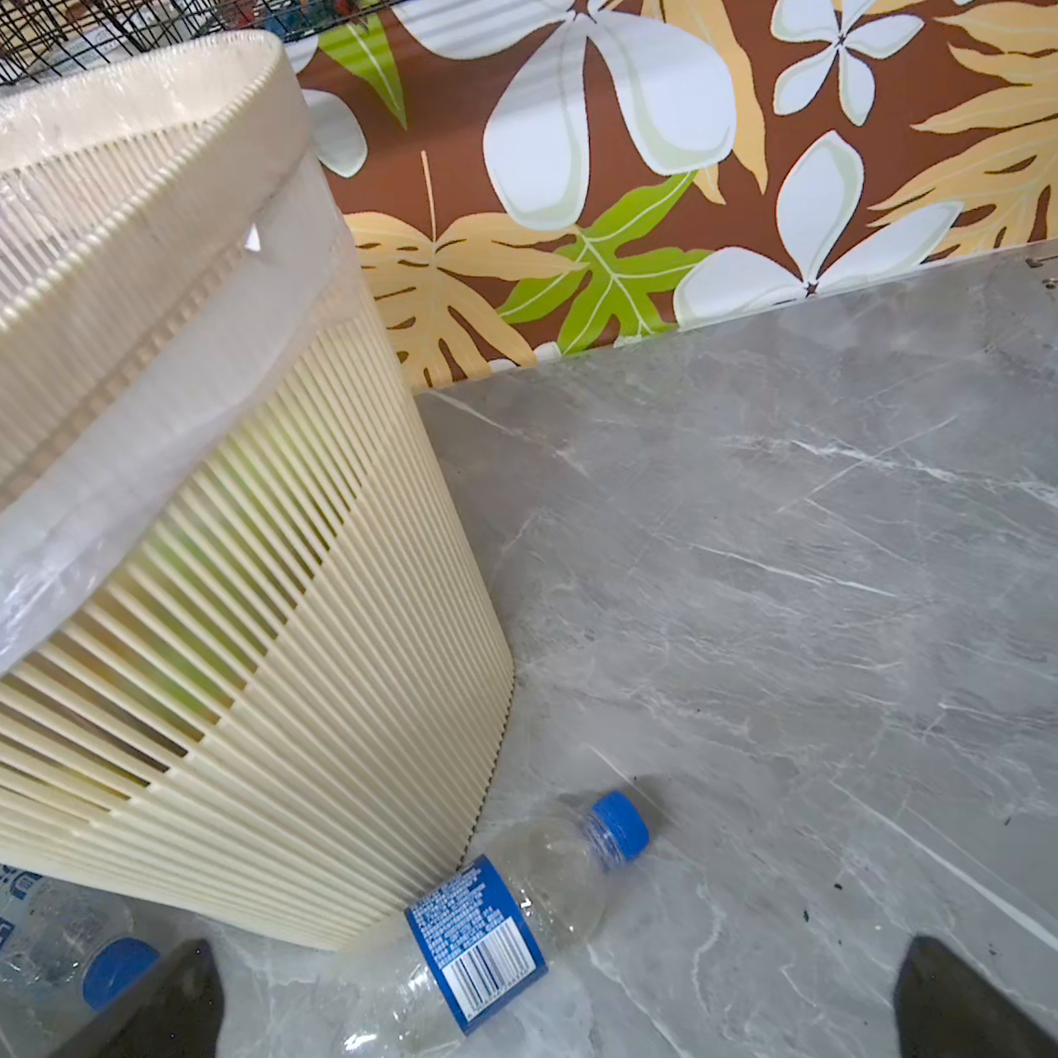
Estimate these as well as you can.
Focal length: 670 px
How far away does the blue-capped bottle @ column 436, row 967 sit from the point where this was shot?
It's roughly 10.6 inches from the lens.

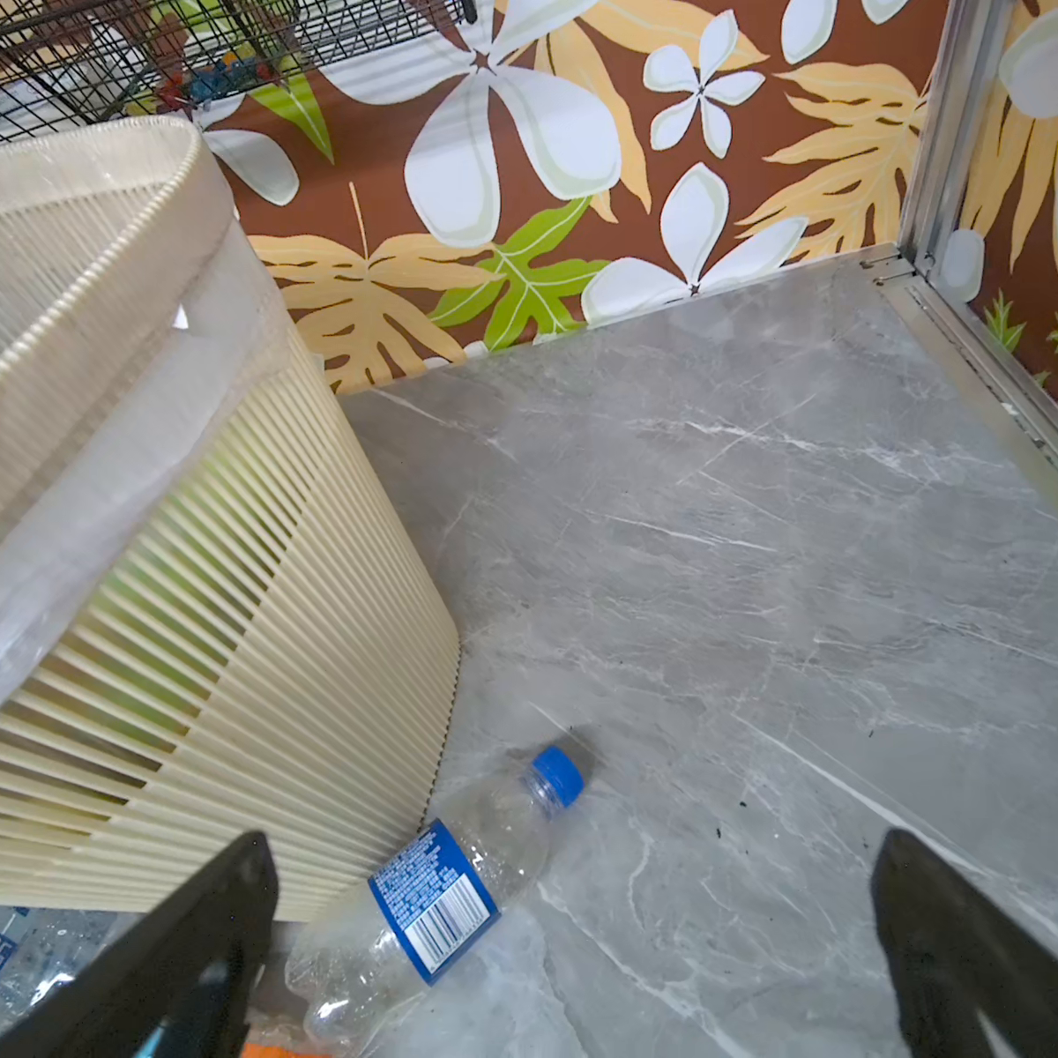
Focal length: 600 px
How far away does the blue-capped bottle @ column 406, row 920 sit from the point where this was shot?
It's roughly 10.6 inches from the lens.

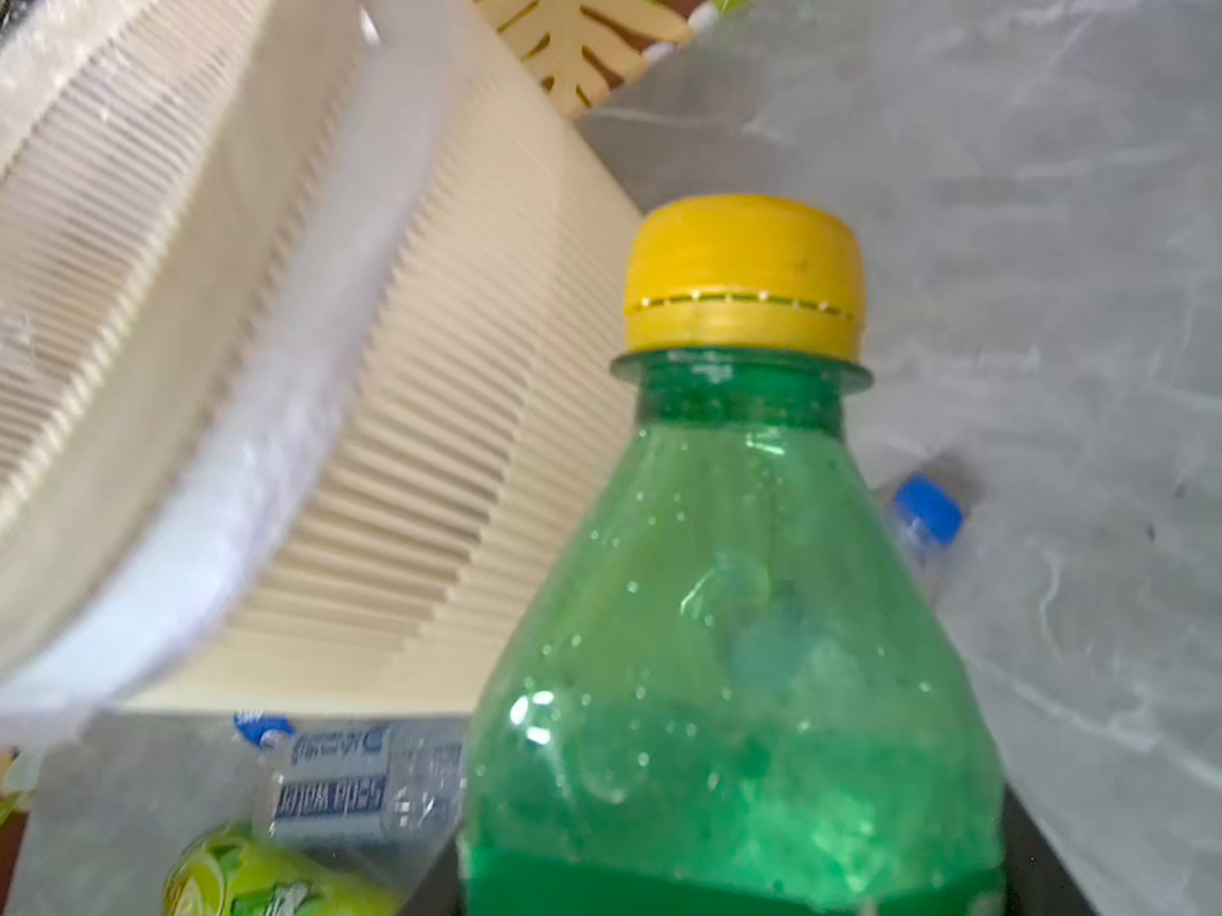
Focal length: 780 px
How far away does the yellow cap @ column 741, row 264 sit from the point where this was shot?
It's roughly 3.2 inches from the lens.

